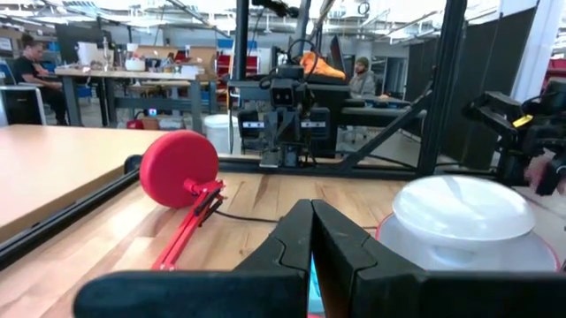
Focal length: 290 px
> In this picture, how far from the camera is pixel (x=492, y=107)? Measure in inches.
33.0 in
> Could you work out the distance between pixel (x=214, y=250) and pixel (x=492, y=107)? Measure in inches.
34.6 in
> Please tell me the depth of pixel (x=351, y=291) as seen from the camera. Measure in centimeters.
6.0 cm
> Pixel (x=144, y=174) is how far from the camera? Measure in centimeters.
49.1 cm
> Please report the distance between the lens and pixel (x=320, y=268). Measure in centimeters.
8.7 cm
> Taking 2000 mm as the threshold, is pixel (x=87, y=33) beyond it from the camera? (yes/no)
Yes
